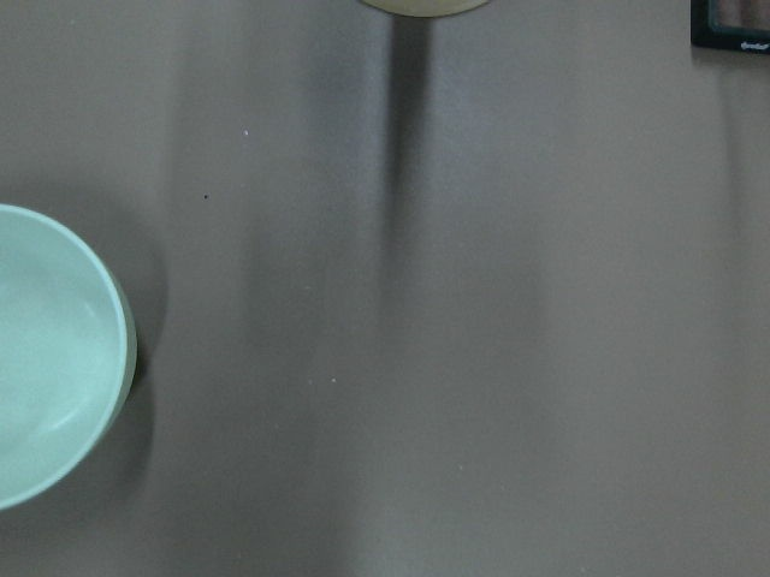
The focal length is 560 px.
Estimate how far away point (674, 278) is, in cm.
31.9
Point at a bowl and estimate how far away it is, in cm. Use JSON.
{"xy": [67, 335], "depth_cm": 30.0}
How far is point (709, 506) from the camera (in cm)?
30.3
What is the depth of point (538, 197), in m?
0.323
